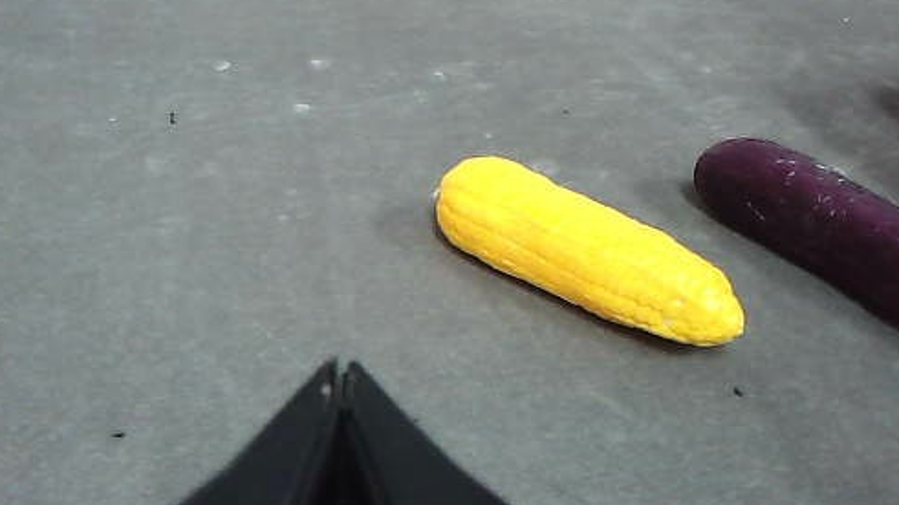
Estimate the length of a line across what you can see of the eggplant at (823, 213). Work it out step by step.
Real span ≈ 4.3 cm
Edges: (793, 264), (845, 178)
Span in pixels = √((845 − 793)² + (264 − 178)²) = 100 px
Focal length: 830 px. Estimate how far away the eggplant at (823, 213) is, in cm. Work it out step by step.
Distance = focal length × real span / span in pixels = 830 × 4.3 / 100 = 35.7 cm
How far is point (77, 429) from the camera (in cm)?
27.9
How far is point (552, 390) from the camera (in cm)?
30.0
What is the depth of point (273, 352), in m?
0.313
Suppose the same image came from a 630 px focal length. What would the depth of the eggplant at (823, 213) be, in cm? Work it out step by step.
Distance = focal length × real span / span in pixels = 630 × 4.3 / 100 = 27.1 cm
